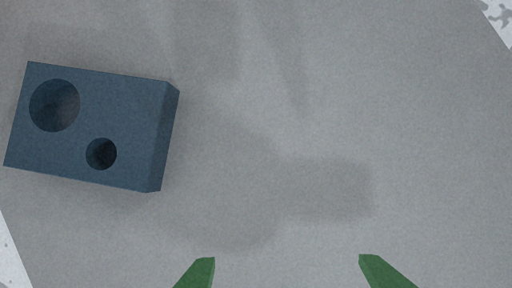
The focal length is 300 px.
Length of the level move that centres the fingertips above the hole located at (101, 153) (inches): 3.6
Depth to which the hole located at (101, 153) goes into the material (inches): 0.6
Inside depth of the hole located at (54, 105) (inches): 0.4
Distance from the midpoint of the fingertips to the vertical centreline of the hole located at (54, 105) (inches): 4.9
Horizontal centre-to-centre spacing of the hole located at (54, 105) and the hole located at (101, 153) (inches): 1.3
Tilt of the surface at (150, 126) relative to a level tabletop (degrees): 0
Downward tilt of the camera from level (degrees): 83
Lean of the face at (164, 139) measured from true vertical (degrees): 0
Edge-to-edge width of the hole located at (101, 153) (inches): 0.6
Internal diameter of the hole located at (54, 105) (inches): 1.0
